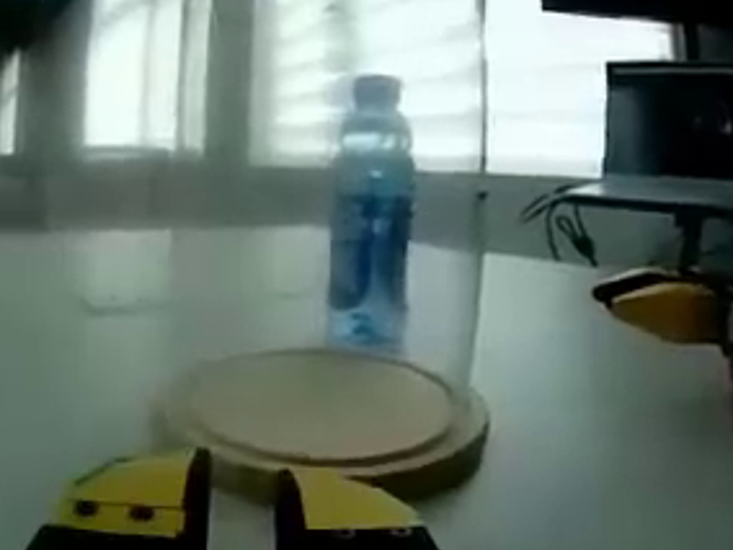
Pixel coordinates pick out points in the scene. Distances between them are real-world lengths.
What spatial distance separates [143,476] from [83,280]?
0.57m

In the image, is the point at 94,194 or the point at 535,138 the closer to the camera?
the point at 94,194

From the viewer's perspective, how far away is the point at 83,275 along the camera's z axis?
2.077ft

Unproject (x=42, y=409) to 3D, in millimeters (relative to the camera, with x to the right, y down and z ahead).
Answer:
(-173, 78, 256)

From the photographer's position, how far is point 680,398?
1.087 ft

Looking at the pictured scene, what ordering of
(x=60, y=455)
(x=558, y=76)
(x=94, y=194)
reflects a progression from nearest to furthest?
(x=60, y=455) < (x=94, y=194) < (x=558, y=76)

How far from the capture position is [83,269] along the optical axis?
26.05 inches

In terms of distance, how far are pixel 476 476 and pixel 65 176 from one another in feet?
3.69

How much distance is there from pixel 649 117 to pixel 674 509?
93.5 centimetres

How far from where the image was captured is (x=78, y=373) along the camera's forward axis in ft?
1.03

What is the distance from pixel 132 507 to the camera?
0.281ft

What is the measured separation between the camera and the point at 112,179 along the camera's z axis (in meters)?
1.13

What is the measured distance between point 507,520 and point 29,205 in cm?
111.6

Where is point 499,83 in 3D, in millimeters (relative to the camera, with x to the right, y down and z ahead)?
(405, -543, 1508)

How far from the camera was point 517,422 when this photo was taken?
30.6cm

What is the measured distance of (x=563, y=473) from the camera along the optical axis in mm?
242

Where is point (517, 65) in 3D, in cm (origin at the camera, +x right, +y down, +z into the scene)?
(45.5, -58.3, 146.3)

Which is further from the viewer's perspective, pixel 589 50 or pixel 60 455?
pixel 589 50

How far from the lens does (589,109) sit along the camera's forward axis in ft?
4.35

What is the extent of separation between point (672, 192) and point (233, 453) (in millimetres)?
806

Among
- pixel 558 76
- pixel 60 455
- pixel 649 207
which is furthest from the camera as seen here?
pixel 558 76

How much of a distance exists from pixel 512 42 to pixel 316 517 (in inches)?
63.06

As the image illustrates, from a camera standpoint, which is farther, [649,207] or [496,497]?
[649,207]
